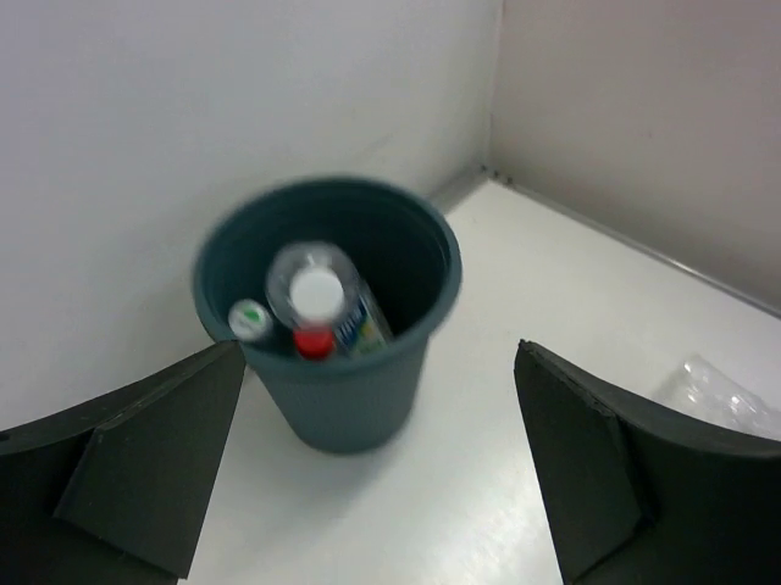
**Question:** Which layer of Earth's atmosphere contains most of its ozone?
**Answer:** Most of Earth's ozone is found in the stratosphere.

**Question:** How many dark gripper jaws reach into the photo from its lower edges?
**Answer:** Two jaws.

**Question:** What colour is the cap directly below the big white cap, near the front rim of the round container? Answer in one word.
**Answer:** Red

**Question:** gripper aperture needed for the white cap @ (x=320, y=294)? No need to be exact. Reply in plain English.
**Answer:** 3 centimeters or so.

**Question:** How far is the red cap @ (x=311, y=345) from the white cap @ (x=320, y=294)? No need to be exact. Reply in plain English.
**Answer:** Close to 10 centimeters.

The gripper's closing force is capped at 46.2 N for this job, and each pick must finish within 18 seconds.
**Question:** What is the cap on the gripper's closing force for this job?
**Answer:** The closing force is capped at 46.2 N.

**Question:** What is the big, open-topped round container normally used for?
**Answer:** It is normally used for collecting rubbish or holding loose items.

